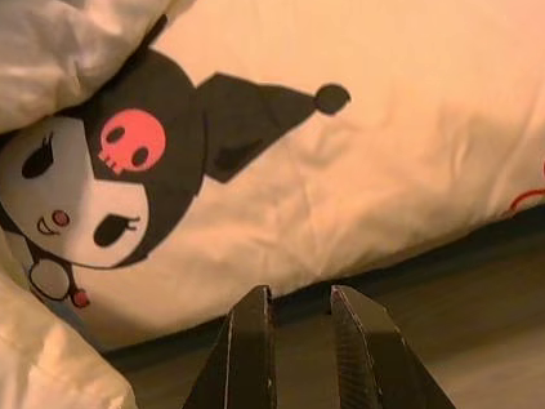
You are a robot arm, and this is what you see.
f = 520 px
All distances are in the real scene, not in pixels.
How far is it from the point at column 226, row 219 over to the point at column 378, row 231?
8.5 cm
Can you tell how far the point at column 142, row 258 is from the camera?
29.9 cm
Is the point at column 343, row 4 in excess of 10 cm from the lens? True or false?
true
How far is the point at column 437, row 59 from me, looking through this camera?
30.1 cm
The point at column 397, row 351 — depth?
8.3 cm
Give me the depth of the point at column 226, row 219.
29.1 cm
